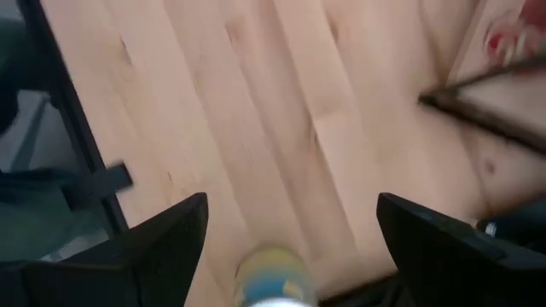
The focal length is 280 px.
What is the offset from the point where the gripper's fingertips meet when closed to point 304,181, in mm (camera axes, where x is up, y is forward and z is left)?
(-5, 149, -20)

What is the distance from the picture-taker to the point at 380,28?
0.26 meters

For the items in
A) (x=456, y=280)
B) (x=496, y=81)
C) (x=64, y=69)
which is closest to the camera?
(x=456, y=280)

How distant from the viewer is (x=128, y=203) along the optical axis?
0.825 ft

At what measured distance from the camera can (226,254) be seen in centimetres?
25.6

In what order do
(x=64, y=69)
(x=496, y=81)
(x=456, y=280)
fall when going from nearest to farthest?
(x=456, y=280)
(x=496, y=81)
(x=64, y=69)

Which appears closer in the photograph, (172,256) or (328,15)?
(172,256)

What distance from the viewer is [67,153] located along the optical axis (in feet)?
0.82

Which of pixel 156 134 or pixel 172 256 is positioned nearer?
pixel 172 256

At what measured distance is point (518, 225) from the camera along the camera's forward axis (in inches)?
9.65

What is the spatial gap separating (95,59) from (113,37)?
0.03 meters

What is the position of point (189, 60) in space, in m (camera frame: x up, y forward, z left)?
(0.086, 0.253, 0.074)

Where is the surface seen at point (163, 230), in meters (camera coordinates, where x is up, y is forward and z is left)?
(-0.019, 0.072, 0.028)

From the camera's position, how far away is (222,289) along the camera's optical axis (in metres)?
0.26

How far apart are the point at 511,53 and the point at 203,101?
10.12 inches

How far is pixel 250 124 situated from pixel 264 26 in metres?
0.09

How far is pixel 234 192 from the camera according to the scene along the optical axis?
25.6 centimetres

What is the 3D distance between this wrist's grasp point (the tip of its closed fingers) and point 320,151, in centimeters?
15.5

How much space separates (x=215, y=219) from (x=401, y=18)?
25.6 cm

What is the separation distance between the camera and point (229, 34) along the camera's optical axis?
25.4 centimetres

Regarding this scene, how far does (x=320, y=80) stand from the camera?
25.8cm

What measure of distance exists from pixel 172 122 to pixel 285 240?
5.87 inches

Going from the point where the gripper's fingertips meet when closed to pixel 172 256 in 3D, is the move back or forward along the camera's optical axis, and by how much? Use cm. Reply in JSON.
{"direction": "back", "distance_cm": 3.5}

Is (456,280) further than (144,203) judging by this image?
No

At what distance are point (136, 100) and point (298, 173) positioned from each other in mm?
161

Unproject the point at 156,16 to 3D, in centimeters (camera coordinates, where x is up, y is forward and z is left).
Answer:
(12.6, 25.1, 10.4)

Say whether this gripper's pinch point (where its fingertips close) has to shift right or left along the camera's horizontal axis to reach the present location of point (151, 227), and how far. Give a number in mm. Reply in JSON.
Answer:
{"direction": "left", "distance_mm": 42}
